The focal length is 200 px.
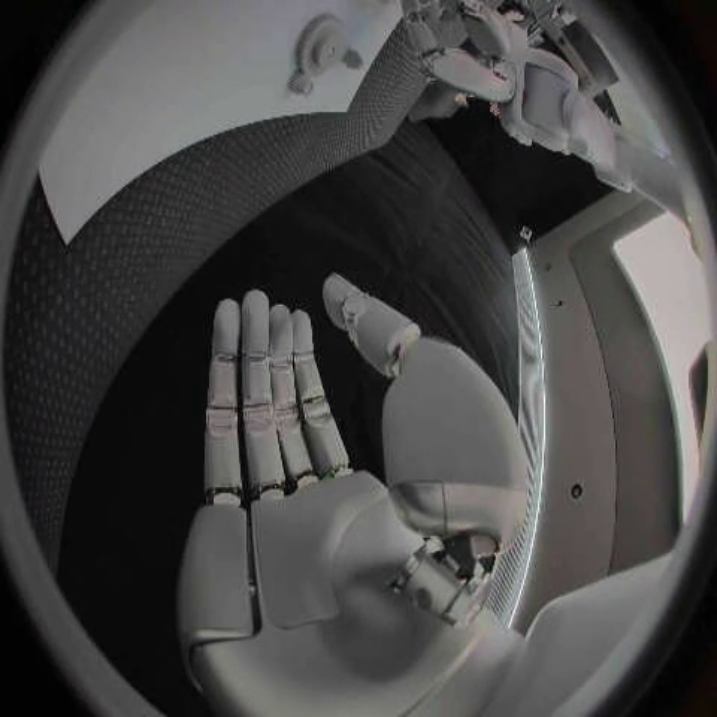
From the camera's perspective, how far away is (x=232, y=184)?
177mm

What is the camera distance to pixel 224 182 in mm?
164

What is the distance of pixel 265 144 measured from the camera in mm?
174

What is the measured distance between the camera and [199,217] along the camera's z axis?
0.163m

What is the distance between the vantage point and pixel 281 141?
193 mm

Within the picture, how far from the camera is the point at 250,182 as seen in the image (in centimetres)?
20.3

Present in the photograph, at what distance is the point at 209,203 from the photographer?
0.540 ft

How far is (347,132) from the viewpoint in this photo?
0.309 m
